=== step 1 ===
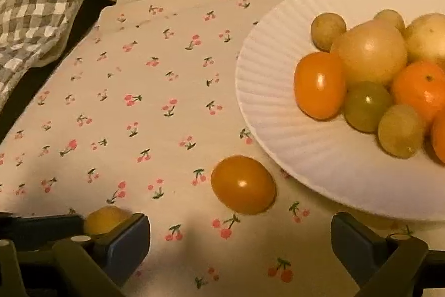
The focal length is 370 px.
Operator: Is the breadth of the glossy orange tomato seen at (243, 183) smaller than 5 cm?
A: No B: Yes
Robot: B
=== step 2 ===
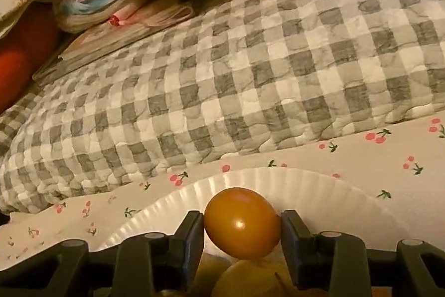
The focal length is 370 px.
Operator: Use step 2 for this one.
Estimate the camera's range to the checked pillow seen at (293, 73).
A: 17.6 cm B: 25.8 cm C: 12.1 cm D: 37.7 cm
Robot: B
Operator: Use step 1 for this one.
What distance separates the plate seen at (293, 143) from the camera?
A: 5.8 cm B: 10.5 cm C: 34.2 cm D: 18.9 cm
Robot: D
